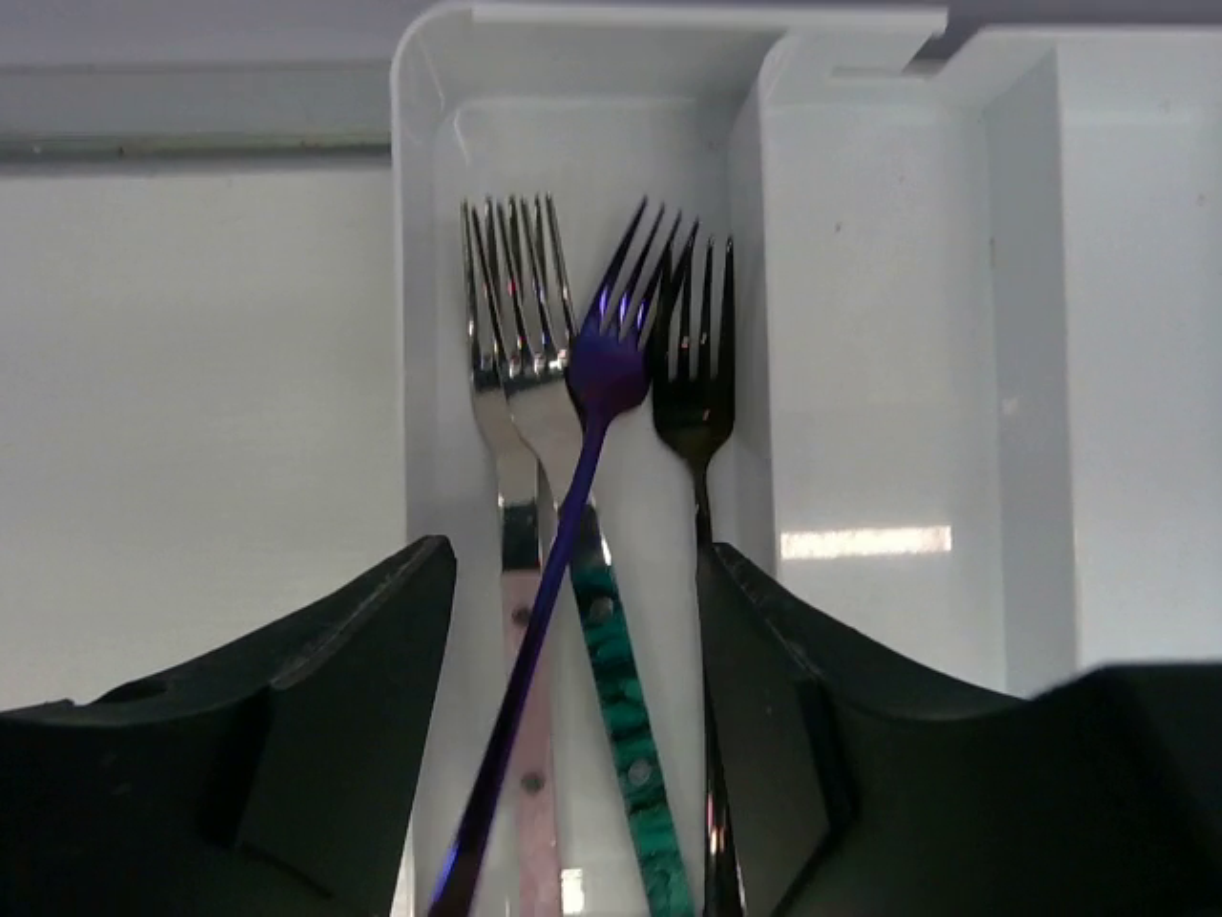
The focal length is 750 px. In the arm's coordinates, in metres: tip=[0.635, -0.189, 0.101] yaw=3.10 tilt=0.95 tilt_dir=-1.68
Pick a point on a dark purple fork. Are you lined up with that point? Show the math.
Dark purple fork: pixel (608, 363)
Going straight down, the gripper lands at: (564, 545)
Error right in the picture ≈ 0.011 m
Error up in the picture ≈ 0.049 m
Picture right, in the arm's axes = (cos(yaw), sin(yaw)) = (cos(3.10), sin(3.10)) = (-0.999, 0.042)
Picture up, in the arm's axes = (-sin(yaw), cos(yaw)) = (-0.042, -0.999)
Move = error right × picture right + error up × picture up = 0.011 × (-0.999, 0.042) + 0.049 × (-0.042, -0.999) = (-0.013, -0.048) m
Target = tip + move = (0.635, -0.189) + (-0.013, -0.048) = (0.622, -0.237) m
Length of the move = √((-0.013)² + (-0.048)²) = 0.050 m
Lined up (within 0.02 m)? 0.050 ≥ 0.02, so no
